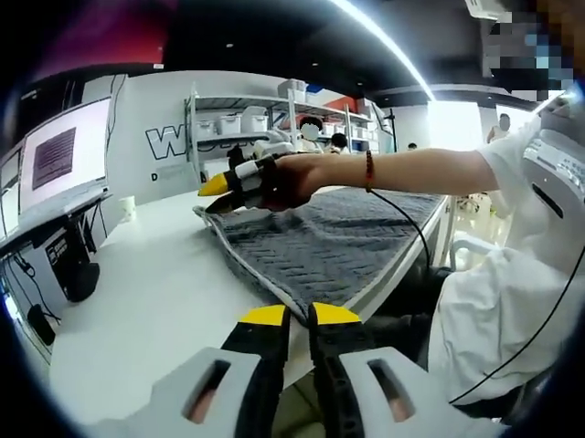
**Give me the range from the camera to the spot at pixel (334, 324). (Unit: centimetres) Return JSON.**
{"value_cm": 8}

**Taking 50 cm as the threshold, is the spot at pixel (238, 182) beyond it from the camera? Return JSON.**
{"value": false}

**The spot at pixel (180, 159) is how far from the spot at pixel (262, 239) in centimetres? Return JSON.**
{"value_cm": 274}

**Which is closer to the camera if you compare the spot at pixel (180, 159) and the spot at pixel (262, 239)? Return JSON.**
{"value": "spot at pixel (262, 239)"}

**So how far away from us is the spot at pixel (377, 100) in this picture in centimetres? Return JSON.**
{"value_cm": 477}

